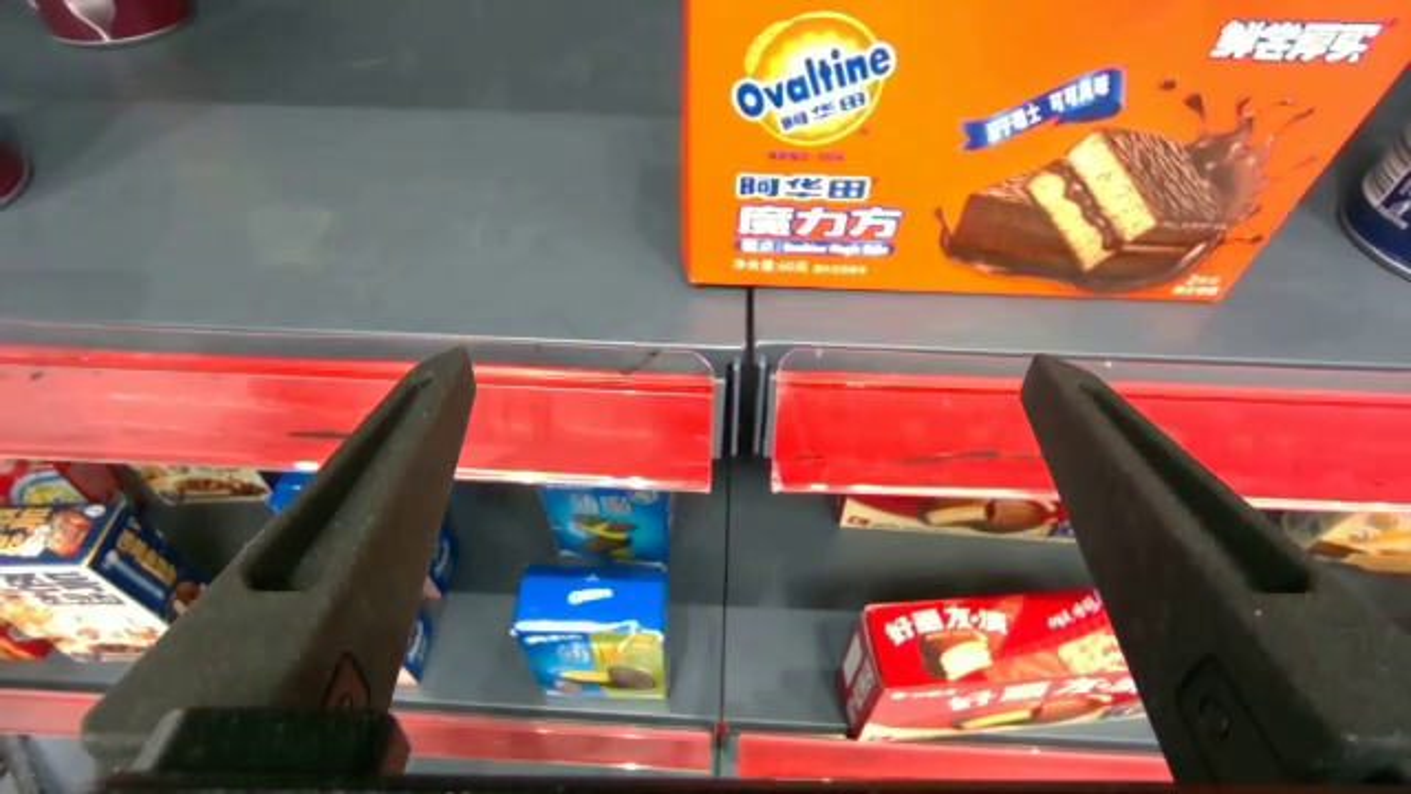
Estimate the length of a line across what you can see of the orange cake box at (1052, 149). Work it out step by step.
Real span: about 17.2 cm
Edges: (688, 149), (1337, 149)
Apparent span = 1337 - 688 = 649 px
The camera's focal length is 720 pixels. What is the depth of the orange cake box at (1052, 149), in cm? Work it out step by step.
Distance from the camera = focal length * real span / apparent span = 720 * 17.2 / 649 = 19.1 cm
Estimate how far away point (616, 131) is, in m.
0.298
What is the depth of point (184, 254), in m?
0.256
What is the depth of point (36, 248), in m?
0.260
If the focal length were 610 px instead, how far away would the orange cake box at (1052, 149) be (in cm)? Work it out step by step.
Distance from the camera = focal length * real span / apparent span = 610 * 17.2 / 649 = 16.2 cm
